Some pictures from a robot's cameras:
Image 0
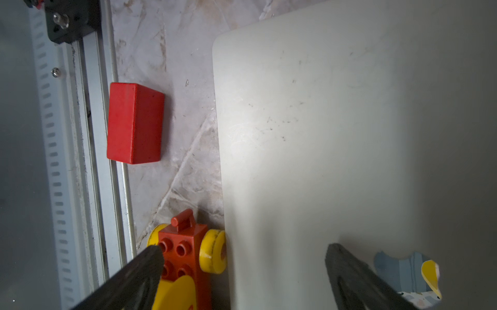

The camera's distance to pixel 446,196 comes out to 9.3 centimeters.
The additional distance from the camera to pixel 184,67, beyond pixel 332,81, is 4.1 centimeters.
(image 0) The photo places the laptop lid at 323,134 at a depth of 11.0 centimeters.
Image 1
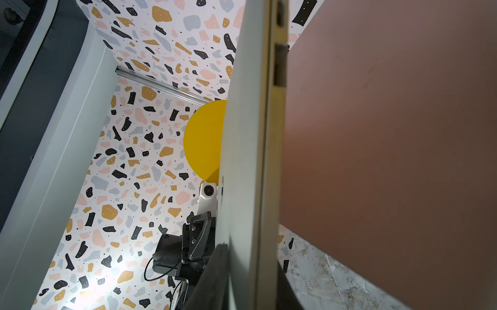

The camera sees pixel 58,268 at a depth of 66.8 centimeters.
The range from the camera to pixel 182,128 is 79.9 centimeters.
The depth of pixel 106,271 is 69.8 centimeters.
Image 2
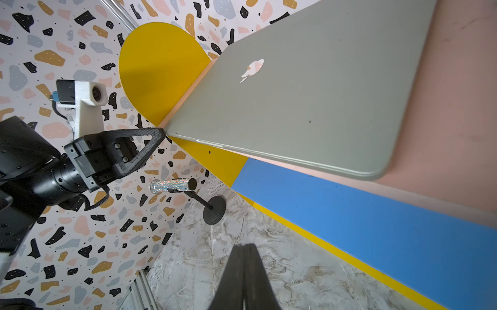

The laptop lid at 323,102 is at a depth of 12.1 centimeters.
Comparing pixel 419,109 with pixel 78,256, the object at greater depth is pixel 78,256.
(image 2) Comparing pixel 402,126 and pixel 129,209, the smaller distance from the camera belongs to pixel 402,126.
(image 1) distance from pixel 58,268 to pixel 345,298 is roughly 101.3 centimeters
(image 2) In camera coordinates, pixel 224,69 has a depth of 27.3 centimeters.
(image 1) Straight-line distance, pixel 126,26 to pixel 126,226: 68.7 centimeters.
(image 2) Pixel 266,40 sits 23.8 centimeters from the camera.
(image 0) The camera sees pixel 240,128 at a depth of 12.8 centimeters.
